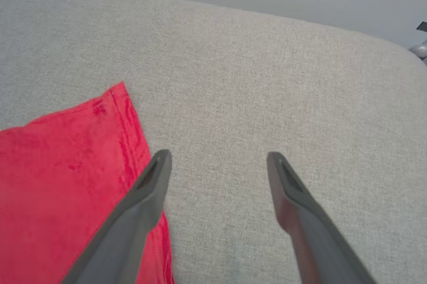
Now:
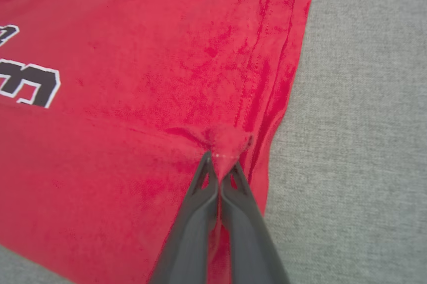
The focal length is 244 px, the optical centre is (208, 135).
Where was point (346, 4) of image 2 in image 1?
[239, 99]
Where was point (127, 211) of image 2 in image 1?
[94, 209]
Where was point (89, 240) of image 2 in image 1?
[69, 226]
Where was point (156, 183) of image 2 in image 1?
[114, 195]
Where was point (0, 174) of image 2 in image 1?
[5, 181]
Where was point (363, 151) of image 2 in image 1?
[228, 186]
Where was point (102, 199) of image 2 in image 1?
[79, 201]
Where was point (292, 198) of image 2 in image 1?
[188, 208]
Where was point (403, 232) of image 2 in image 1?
[238, 228]
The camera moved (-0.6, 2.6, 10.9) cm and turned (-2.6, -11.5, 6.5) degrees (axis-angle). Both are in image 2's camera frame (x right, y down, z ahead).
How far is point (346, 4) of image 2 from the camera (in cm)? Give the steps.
Match in image 1: (239, 99)
Lens distortion: small
Without the rotation = (239, 99) rotated by (2.6, 11.5, -6.5) degrees = (286, 79)
Parallax in y = 79 - 4 = 75 px
Pixels from centre = 79 - 135 = -56 px
Depth = (focal length * move down - pixels from centre * move ahead) / parallax = (244 * 2.6 - (-56) * 10.9) / 75 = (634.4 - (-610.4)) / 75 = 1244.8 / 75 = 16.6 cm
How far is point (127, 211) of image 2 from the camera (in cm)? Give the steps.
Match in image 1: (94, 209)
Lens distortion: small
Without the rotation = (94, 209) rotated by (2.6, 11.5, -6.5) degrees = (158, 201)
Parallax in x = 158 - 127 = 31 px
Pixels from centre = 158 - 208 = -50 px
Depth = (focal length * move right - pixels from centre * move ahead) / parallax = (244 * (-0.6) - (-50) * 10.9) / 31 = (-146.4 - (-545)) / 31 = 398.6 / 31 = 12.9 cm
